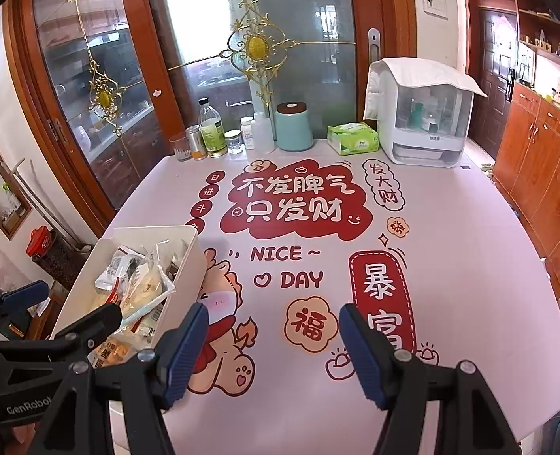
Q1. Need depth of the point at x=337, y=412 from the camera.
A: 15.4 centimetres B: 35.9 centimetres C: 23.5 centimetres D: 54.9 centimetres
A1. C: 23.5 centimetres

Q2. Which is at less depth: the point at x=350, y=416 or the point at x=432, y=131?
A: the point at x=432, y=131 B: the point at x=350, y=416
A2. B: the point at x=350, y=416

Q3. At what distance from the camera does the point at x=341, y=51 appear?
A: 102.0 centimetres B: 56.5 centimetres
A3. B: 56.5 centimetres

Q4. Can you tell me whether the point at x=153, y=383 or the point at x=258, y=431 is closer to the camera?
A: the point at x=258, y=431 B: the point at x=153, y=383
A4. B: the point at x=153, y=383

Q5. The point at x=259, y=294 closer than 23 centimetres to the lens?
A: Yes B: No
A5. B: No

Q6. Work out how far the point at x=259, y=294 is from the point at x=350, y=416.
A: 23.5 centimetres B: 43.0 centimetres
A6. A: 23.5 centimetres

